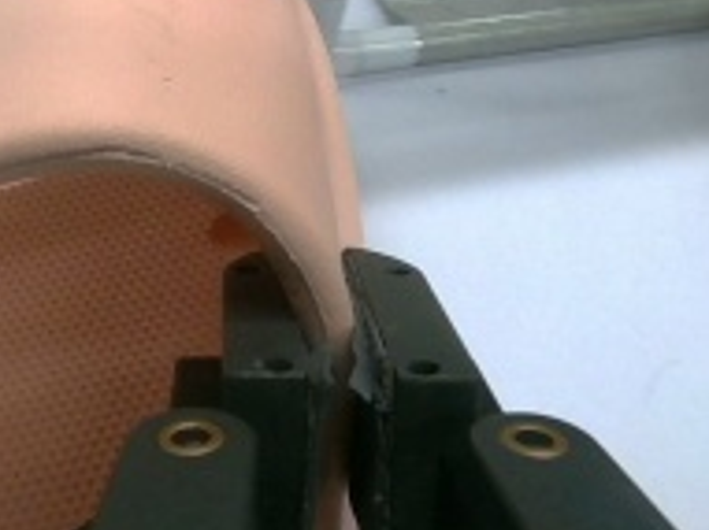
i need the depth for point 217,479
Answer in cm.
7 centimeters
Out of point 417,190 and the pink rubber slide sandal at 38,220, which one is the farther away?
point 417,190
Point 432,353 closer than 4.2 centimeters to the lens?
no
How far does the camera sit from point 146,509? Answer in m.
0.06 meters
